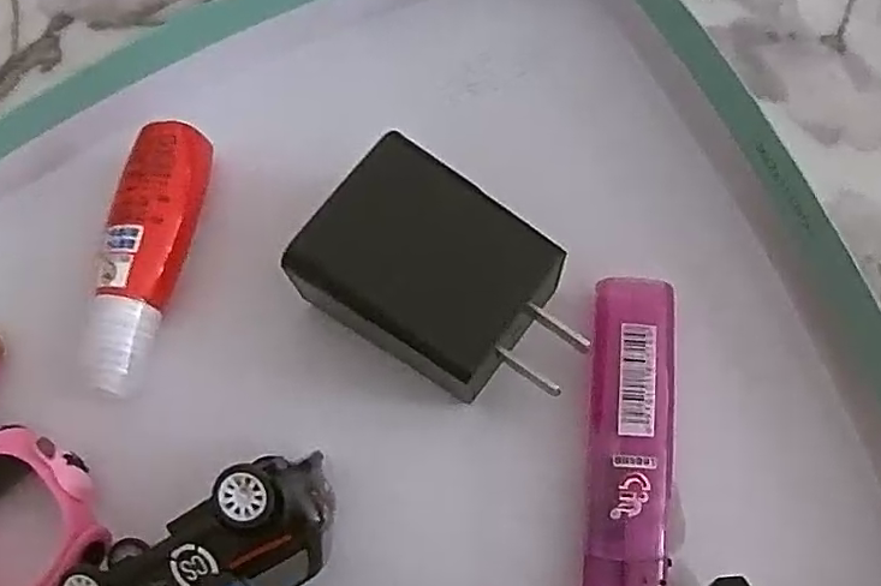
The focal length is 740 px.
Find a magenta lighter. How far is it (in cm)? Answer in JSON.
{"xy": [627, 447], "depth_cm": 16.1}
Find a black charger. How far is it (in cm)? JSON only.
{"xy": [423, 267], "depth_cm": 15.7}
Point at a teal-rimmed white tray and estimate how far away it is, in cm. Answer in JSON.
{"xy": [814, 237], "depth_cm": 16.2}
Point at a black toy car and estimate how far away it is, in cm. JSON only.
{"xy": [201, 555], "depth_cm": 14.1}
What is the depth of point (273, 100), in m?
0.201
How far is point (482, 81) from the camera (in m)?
0.198
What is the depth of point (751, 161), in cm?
17.3
